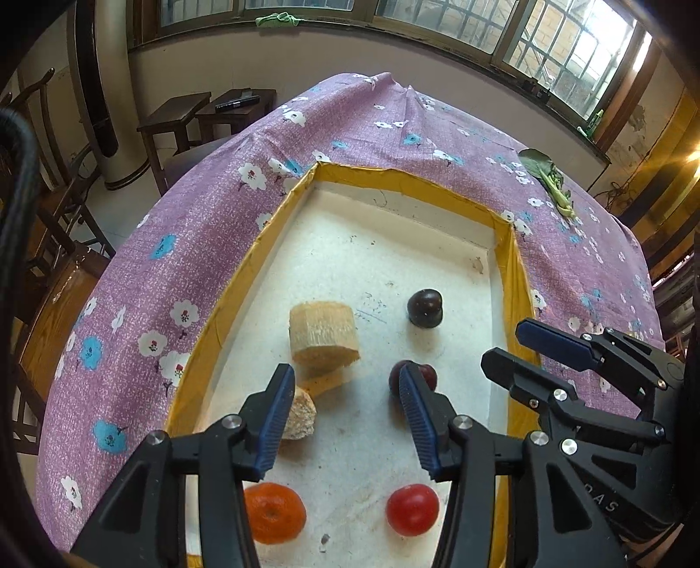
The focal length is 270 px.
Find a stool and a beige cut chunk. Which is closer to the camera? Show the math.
Stool: pixel (175, 117), depth ≈ 77.2 cm
Beige cut chunk: pixel (324, 334), depth ≈ 13.6 cm
Compare the depths: 13.6 < 77.2
Answer: beige cut chunk
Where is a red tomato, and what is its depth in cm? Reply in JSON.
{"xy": [411, 509], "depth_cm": 10.4}
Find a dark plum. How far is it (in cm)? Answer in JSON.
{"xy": [425, 307], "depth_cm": 16.9}
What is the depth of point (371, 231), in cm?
22.0
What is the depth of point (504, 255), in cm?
20.5
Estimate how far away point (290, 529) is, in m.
0.092
